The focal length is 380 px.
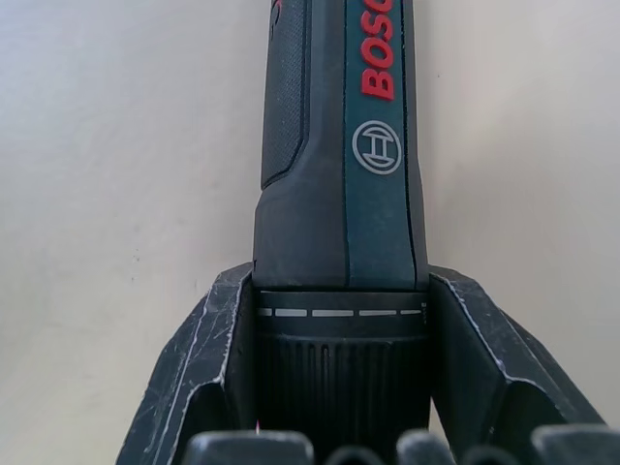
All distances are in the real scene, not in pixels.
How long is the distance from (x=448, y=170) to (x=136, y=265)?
0.097 m

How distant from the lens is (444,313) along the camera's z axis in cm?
7.6

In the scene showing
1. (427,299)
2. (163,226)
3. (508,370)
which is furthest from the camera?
(163,226)

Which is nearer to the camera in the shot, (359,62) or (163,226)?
(359,62)

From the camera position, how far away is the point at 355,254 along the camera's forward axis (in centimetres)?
7.5

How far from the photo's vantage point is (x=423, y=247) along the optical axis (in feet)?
0.267

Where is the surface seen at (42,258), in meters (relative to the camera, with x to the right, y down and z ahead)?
(-0.073, 0.007, 0.103)

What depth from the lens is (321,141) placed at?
0.262 feet

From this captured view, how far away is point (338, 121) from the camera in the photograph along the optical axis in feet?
0.262

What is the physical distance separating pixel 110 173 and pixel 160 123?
21 millimetres

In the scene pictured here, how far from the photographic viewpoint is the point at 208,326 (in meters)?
0.067

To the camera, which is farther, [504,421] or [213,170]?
[213,170]

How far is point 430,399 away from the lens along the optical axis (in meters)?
0.082

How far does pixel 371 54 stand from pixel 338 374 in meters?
0.069

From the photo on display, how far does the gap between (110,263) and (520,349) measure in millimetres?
100

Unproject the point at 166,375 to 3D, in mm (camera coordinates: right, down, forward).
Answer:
(-23, 23, 61)

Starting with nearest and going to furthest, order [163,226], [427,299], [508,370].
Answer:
[508,370] < [427,299] < [163,226]

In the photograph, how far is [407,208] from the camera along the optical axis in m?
0.081

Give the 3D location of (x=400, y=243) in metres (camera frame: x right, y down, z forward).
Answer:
(0.019, 0.002, 0.078)

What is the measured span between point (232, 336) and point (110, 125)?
3.21 inches

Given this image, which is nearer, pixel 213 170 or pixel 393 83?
pixel 393 83

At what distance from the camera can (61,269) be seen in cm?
10.3

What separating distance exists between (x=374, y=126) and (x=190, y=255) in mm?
62
